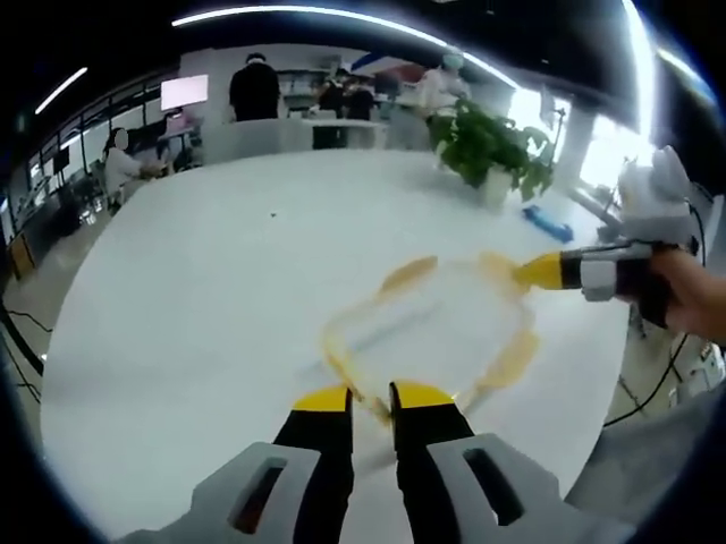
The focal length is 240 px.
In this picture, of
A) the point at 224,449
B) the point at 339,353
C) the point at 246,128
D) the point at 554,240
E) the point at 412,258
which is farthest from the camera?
the point at 246,128

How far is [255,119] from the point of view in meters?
1.47

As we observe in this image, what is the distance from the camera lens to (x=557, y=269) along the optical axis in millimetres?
156

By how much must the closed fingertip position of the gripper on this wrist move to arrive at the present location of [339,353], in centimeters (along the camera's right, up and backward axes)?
(-2.6, -2.4, -9.3)

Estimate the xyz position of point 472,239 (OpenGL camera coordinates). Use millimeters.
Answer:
(197, 66, -432)

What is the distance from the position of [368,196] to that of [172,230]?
17.19 inches

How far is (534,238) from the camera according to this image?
49.8 cm

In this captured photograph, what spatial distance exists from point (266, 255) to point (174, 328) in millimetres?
167

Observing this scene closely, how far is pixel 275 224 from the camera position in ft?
1.29

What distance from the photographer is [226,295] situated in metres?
0.26

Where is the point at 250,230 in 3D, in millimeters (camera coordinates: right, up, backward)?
(-205, 74, -373)

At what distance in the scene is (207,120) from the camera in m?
2.33

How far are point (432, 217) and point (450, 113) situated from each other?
0.36 meters

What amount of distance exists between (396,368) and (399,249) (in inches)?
8.15

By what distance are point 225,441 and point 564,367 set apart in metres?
0.37

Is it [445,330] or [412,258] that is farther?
[412,258]

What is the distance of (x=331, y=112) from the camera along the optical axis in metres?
2.83

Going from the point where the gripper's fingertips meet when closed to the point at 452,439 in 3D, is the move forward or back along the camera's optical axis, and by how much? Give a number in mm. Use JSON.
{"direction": "back", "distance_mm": 63}

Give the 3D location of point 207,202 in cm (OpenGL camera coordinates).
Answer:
(-38.7, 17.0, -46.0)

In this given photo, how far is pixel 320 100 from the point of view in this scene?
2729mm

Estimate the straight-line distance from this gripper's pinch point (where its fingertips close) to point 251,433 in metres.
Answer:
0.12

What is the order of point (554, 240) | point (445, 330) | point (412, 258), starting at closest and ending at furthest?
point (445, 330) < point (412, 258) < point (554, 240)

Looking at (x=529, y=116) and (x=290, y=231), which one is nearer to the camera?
(x=290, y=231)

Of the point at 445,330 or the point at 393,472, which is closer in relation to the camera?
the point at 393,472

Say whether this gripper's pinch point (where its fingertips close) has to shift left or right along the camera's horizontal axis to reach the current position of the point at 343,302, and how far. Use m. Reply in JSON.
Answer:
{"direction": "left", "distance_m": 0.028}

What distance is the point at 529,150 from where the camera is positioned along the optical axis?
1.621ft

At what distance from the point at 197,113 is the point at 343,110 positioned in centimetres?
218.1
